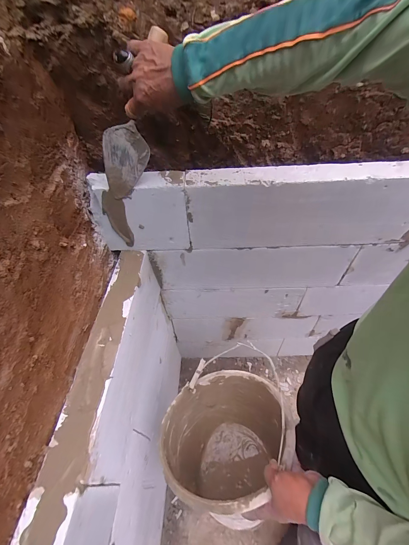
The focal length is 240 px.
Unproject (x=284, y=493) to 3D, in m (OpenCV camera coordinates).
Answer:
(0.123, 0.341, 0.375)

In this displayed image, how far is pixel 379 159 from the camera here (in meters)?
0.587

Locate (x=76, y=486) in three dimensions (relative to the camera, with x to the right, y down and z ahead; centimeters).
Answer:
(-19.5, 32.5, 37.0)

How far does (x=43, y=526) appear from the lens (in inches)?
13.58

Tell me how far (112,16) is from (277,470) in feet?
2.746

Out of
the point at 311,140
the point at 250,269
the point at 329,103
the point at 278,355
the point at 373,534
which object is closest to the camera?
the point at 373,534

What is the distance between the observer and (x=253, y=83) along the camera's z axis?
348mm

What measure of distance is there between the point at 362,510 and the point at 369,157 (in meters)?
0.672

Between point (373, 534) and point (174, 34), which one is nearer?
point (373, 534)

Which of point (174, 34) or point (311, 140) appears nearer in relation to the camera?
point (174, 34)

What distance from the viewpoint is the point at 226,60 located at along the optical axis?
0.333 m

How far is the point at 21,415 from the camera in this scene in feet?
1.214

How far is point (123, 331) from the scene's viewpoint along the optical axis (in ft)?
1.777

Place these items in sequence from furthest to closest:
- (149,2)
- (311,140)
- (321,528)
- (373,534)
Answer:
(311,140) → (149,2) → (321,528) → (373,534)

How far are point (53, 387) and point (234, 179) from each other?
550 mm

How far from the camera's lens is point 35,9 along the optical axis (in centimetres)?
41.6

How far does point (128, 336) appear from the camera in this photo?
22.30 inches

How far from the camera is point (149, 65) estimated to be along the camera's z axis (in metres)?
0.382

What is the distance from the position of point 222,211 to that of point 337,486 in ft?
1.782

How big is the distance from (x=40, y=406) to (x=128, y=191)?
446 mm

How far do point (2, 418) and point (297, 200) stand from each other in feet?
2.185

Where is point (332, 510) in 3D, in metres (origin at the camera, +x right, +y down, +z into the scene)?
(0.175, 0.325, 0.333)

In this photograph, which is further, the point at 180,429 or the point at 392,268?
the point at 392,268
